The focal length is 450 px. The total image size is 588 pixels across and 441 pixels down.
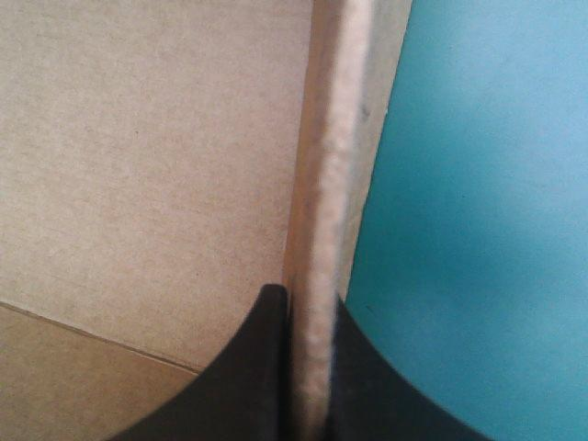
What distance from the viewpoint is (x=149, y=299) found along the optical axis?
184 millimetres

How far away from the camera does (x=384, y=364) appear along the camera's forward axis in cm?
8.3

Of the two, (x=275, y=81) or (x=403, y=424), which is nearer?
(x=403, y=424)

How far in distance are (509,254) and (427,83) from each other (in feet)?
0.205

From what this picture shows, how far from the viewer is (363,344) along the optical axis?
0.089 m

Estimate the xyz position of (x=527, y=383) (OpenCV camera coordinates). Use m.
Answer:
(0.079, 0.062, 0.154)

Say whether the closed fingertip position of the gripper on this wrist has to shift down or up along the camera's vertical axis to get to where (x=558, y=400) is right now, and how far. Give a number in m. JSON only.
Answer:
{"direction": "down", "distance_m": 0.034}

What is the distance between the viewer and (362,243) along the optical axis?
16.7 cm

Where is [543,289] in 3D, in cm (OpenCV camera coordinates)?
(8.1, 2.9, 14.8)

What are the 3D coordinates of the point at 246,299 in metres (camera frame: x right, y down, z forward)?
(-0.018, 0.038, 0.174)

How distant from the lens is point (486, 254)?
0.501ft

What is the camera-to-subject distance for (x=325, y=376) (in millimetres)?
80

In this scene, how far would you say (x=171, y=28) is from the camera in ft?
0.539

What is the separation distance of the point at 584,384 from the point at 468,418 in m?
0.040

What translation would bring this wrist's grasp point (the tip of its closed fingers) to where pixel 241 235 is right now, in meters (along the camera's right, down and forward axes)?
(-0.021, -0.018, 0.048)

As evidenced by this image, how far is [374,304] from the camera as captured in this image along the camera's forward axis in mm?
168

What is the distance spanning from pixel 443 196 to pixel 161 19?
118 millimetres

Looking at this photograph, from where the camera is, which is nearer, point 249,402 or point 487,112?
point 249,402

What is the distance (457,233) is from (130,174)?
123 millimetres

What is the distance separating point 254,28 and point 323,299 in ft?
0.345

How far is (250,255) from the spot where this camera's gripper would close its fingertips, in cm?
5.3

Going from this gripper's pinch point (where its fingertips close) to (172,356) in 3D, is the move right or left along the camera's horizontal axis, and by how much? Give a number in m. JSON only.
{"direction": "left", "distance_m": 0.051}

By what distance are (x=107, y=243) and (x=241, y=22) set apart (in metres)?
0.100

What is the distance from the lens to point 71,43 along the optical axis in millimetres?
173

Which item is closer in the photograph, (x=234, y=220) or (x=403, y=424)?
(x=403, y=424)
